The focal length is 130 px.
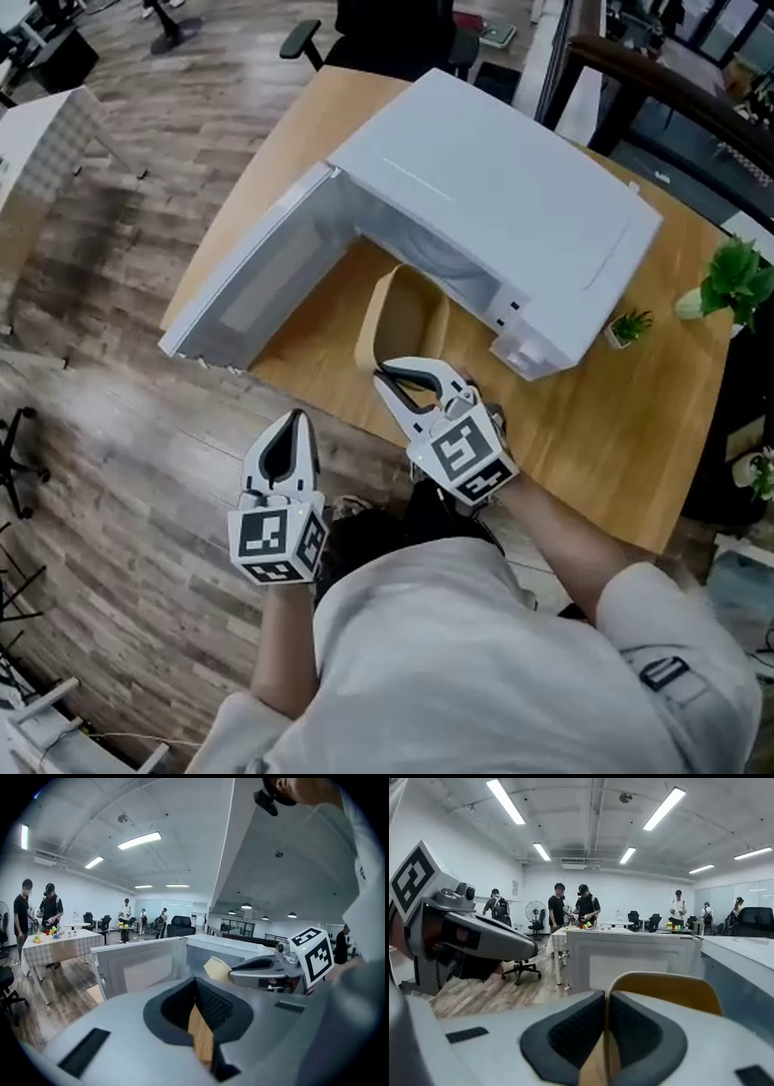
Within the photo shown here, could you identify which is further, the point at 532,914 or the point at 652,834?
the point at 532,914

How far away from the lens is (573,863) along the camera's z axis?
15.004 ft

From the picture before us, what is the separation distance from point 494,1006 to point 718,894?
21.372 feet

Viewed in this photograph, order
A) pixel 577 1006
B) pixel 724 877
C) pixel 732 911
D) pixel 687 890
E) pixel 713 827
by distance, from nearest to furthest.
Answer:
pixel 577 1006 → pixel 713 827 → pixel 732 911 → pixel 724 877 → pixel 687 890

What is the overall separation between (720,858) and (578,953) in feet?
20.196

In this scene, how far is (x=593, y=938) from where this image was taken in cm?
34.1

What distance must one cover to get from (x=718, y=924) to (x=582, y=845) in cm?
547.7

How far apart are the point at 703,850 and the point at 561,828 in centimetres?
463.4

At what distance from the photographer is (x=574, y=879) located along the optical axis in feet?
16.108

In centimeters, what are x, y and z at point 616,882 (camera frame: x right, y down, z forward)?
(131.4, -194.1, 489.4)

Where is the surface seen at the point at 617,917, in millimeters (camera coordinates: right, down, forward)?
(1413, -575, 5055)

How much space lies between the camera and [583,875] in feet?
16.116

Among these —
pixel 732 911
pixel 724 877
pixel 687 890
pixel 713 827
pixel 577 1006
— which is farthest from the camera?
pixel 687 890

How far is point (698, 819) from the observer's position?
5.819 feet

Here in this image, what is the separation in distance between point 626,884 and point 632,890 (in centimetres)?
33.0

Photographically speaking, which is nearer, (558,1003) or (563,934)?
(558,1003)

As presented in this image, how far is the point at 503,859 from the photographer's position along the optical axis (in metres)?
3.740

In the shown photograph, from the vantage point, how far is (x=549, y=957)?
9.931ft

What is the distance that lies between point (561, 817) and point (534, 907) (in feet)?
10.327

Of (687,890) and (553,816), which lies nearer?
(553,816)

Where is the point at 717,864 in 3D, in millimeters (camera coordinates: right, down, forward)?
(4990, -2574, 3021)

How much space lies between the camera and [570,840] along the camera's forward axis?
365.4 centimetres

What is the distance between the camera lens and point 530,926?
4.957m
